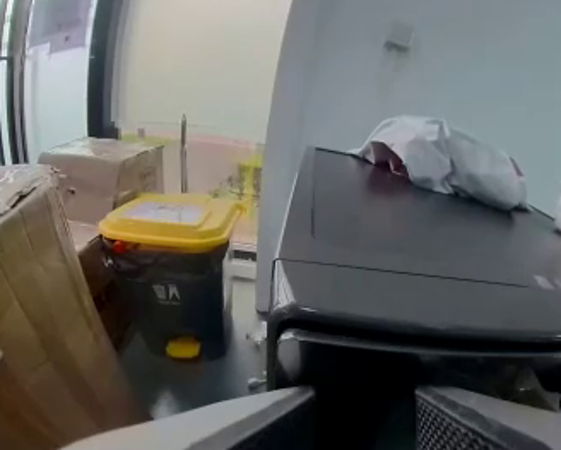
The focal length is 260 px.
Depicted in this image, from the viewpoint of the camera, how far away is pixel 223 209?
0.904 metres

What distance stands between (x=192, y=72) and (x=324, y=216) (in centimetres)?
129.6

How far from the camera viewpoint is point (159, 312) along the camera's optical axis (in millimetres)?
854

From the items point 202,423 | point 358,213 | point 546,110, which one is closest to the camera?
point 202,423

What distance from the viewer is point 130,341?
3.318 feet

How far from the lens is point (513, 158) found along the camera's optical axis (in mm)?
788

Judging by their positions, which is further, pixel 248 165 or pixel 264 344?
pixel 248 165

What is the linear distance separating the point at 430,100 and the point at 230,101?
860 mm

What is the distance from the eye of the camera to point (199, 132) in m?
1.268

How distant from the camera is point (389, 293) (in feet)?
0.370

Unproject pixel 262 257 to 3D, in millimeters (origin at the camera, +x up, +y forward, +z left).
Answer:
(-138, 1127, 79)

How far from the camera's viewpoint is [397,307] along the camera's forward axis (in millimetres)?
105

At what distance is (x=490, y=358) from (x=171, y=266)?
79.1 cm

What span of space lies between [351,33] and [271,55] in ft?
1.427

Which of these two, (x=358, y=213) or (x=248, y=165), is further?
(x=248, y=165)

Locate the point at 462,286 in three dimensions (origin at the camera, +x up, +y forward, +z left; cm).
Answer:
(-3.3, 11.4, -9.8)

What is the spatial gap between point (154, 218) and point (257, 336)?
0.648 m

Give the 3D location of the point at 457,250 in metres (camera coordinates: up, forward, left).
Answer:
(-0.016, 0.149, -0.121)

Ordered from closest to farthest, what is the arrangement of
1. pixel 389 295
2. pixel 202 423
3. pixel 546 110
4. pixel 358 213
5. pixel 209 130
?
pixel 202 423 → pixel 389 295 → pixel 358 213 → pixel 546 110 → pixel 209 130

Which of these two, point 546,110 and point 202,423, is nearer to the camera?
point 202,423

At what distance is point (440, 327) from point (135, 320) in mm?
1027

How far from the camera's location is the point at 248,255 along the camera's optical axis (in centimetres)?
145.6

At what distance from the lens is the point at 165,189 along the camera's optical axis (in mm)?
1214
